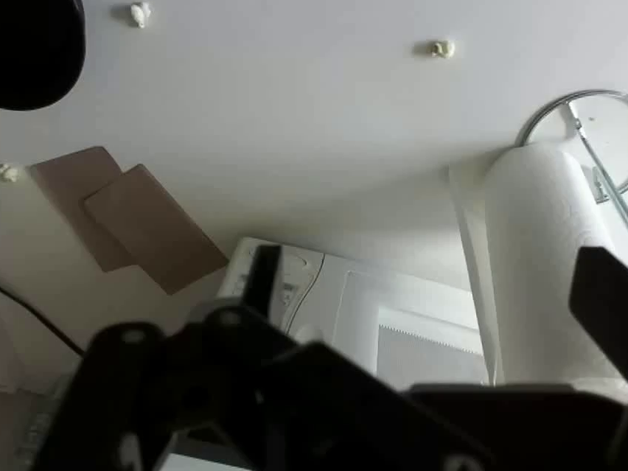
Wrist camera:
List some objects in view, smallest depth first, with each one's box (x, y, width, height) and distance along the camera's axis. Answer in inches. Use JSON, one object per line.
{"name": "white paper towel roll", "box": [484, 144, 142, 254], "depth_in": 17.4}
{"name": "white plastic device", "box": [217, 237, 270, 151], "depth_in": 22.6}
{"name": "brown paper sheet", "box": [30, 147, 106, 124], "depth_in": 24.7}
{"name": "brown paper sheet", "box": [85, 165, 143, 130], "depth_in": 25.2}

